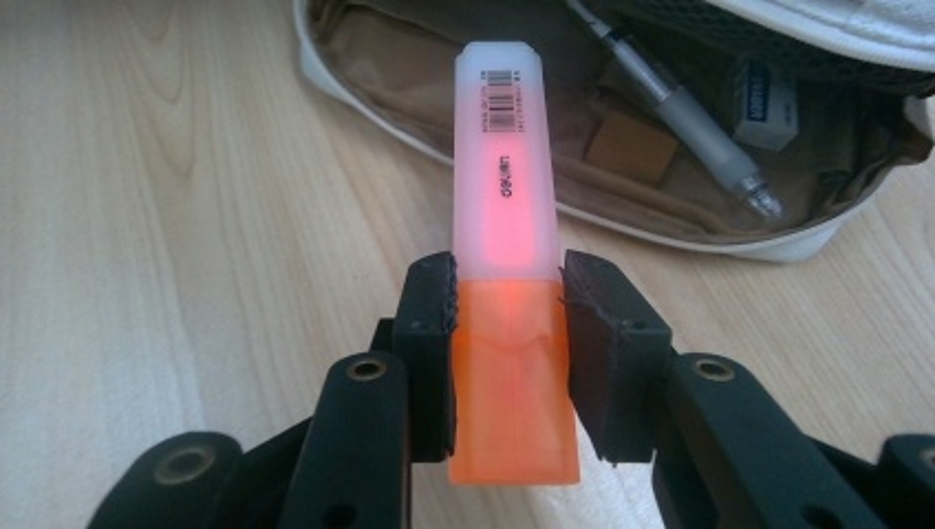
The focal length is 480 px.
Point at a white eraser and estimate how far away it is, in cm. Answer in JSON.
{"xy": [775, 104], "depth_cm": 17.2}
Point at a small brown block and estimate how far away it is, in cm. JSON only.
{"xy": [627, 144], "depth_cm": 16.8}
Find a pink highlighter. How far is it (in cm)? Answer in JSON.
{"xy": [501, 166], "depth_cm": 10.5}
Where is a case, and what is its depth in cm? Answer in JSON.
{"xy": [387, 67], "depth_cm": 19.6}
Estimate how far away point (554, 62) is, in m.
0.195
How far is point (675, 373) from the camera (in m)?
0.067
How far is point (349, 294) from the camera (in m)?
0.157
